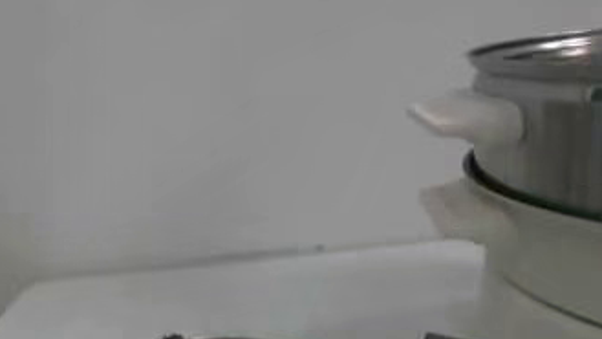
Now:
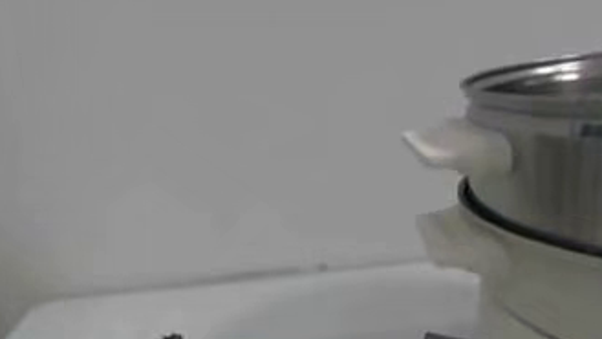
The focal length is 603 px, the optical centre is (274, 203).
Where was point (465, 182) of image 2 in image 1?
[471, 155]
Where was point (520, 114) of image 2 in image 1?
[529, 81]
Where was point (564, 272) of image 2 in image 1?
[572, 241]
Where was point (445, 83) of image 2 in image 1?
[447, 62]
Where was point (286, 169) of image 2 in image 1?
[285, 148]
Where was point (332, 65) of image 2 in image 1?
[333, 42]
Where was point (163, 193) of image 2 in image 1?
[161, 172]
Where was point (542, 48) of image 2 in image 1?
[545, 27]
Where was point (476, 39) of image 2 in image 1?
[479, 17]
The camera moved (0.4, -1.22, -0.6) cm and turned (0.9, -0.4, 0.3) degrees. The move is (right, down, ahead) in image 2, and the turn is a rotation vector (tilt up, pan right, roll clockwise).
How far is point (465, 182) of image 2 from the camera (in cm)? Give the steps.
In image 1: (471, 155)
Lens distortion: small
Corrected for the turn = (471, 155) rotated by (-0.9, 0.4, -0.3) degrees = (475, 163)
Disparity in y = 163 - 182 = -19 px
Pixels from centre = 163 - 203 = -40 px
Depth = (focal length * move down - pixels from centre * move ahead) / disparity = (603 * (-1.22) - (-40) * (-0.6)) / (-19) = (-735.66 - 24) / (-19) = -759.66 / (-19) = 40.0 cm
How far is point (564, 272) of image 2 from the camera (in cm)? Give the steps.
In image 1: (572, 241)
Lens distortion: small
Corrected for the turn = (572, 241) rotated by (-0.9, 0.4, -0.3) degrees = (578, 249)
Disparity in y = 249 - 272 = -23 px
Pixels from centre = 249 - 203 = 46 px
Depth = (focal length * move down - pixels from centre * move ahead) / disparity = (603 * (-1.22) - 46 * (-0.6)) / (-23) = (-735.66 - (-27.6)) / (-23) = -708.06 / (-23) = 30.8 cm
